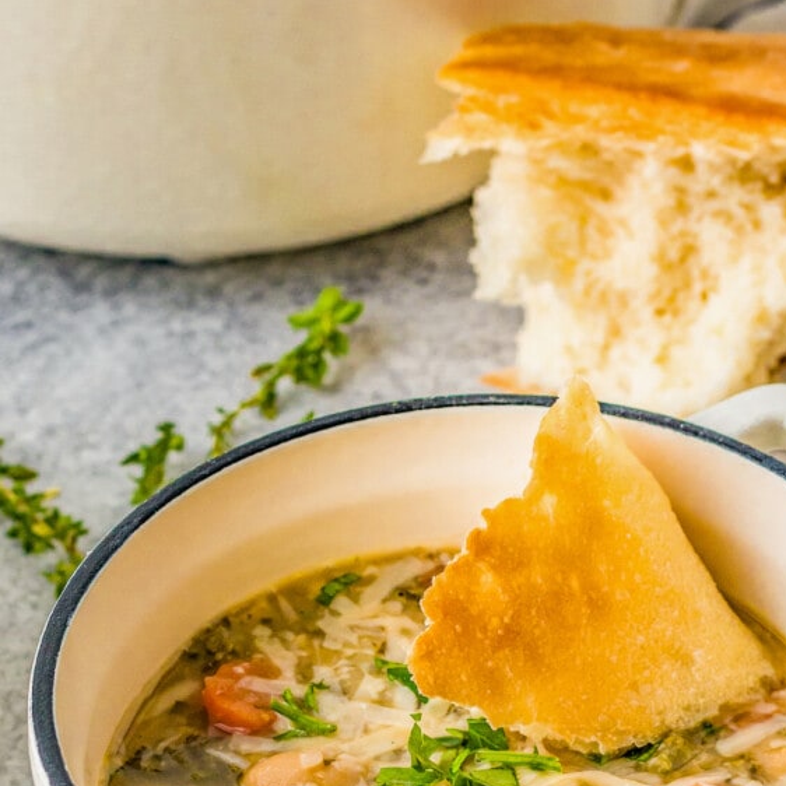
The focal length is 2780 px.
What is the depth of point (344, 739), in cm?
42.0
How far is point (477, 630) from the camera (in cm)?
41.7
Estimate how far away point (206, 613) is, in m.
0.449
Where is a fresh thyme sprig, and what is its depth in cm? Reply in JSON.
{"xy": [294, 361], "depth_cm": 56.2}
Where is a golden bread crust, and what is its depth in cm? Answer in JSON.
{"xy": [653, 87], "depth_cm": 53.5}
